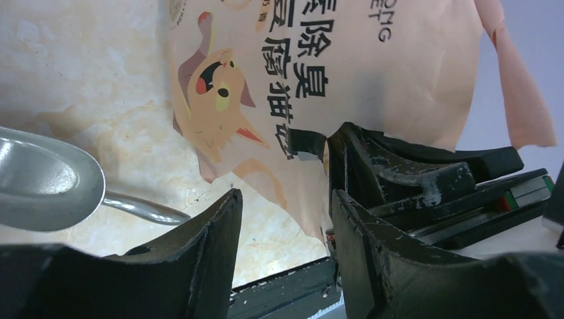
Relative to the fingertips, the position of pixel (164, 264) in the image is lower.
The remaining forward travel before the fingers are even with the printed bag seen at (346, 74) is 0.063 m.
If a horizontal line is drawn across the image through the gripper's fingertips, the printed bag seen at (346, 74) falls above it.
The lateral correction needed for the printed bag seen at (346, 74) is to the right.
